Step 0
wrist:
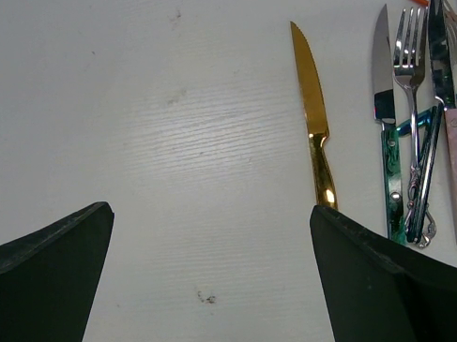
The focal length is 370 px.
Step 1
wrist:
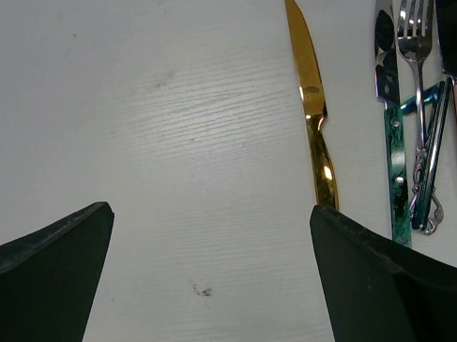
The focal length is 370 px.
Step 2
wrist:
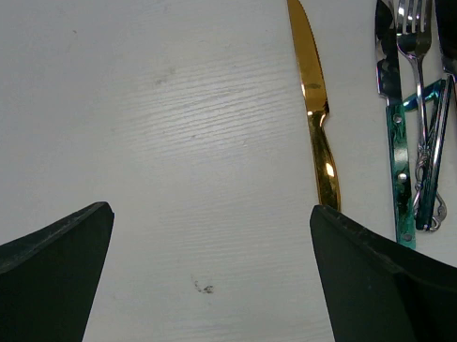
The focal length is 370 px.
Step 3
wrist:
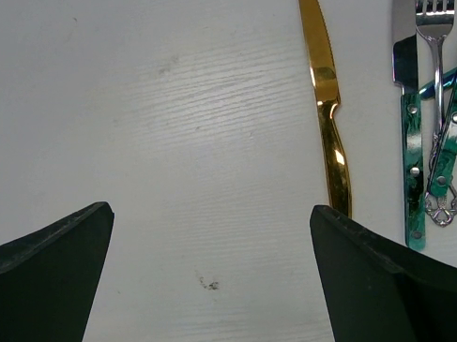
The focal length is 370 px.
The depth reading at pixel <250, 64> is 12 inches.
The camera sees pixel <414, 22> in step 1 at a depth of 12 inches.
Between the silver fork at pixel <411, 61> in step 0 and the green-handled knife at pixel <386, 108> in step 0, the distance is 2 inches.
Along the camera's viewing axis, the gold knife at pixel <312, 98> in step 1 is 12 inches out.
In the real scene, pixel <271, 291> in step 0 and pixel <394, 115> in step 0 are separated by 7 inches, point to point.
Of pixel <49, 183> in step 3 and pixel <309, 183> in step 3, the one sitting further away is pixel <49, 183> in step 3.
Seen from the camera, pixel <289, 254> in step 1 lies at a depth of 12 inches.
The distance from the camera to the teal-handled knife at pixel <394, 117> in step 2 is 11 inches.
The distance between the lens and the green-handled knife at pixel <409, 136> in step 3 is 11 inches.
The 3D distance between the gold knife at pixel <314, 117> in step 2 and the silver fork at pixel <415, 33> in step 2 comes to 4 inches.
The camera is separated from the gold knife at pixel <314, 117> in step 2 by 12 inches.
